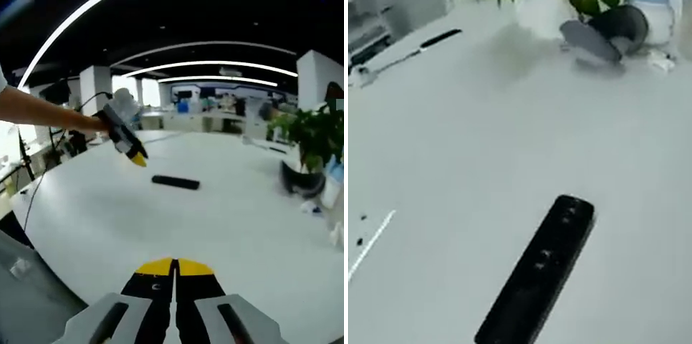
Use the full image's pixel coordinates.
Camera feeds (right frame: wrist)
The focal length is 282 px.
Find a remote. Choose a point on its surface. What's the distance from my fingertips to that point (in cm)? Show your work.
Where the fingertips would meet: pixel (542, 322), depth ≈ 12.4 cm
Remote: pixel (536, 276), depth ≈ 22.1 cm
Forward = object depth - fingertip depth = 22.1 - 12.4 = 9.7 cm
Right of the fingertips ≈ -0.6 cm
Down from the fingertips ≈ -0.1 cm
Straight-line distance = √(forward² + right² + down²) = √(9.7² + (-0.6)² + (-0.1)²) = 9.7 cm
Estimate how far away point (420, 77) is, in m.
0.475
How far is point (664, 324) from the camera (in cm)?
19.6
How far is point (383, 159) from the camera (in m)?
0.343
